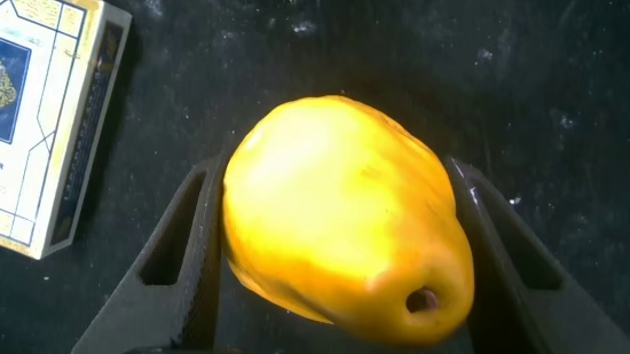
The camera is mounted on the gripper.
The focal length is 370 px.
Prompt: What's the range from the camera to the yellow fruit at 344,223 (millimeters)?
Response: 74 mm

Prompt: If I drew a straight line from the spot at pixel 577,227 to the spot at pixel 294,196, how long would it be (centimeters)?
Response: 12 cm

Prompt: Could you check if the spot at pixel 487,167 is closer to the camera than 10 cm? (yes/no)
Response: no

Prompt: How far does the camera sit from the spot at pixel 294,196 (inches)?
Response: 3 in

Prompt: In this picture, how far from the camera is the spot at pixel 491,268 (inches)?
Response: 3 in

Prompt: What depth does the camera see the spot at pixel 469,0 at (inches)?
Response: 5 in

